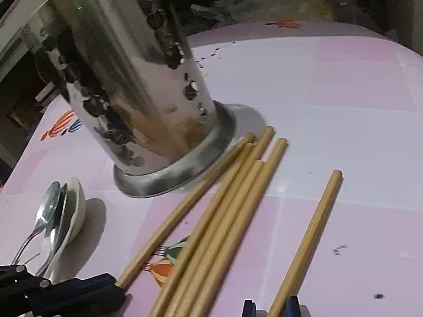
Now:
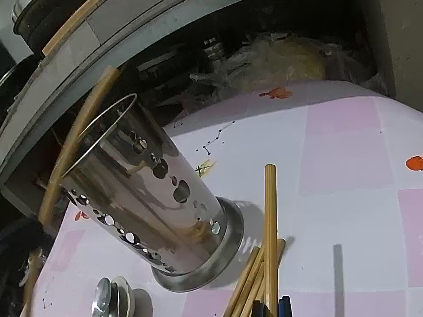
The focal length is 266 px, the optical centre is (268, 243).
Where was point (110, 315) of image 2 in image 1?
[55, 228]
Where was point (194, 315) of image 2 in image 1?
[158, 224]
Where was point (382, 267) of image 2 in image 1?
[410, 184]
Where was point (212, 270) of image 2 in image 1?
[188, 171]
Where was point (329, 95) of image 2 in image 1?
[343, 33]
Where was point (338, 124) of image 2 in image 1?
[352, 54]
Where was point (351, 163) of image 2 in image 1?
[368, 85]
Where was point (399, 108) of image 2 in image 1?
[418, 56]
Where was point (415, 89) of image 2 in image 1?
out of view
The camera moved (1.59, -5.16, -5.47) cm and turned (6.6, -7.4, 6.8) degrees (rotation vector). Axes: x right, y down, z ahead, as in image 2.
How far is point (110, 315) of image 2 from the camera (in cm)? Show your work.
In image 1: (55, 228)
Lens distortion: too large to triangulate
Depth by eye ≈ 24.7 cm
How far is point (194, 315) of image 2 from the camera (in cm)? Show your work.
In image 1: (158, 224)
Lens distortion: too large to triangulate
Depth by eye ≈ 23.6 cm
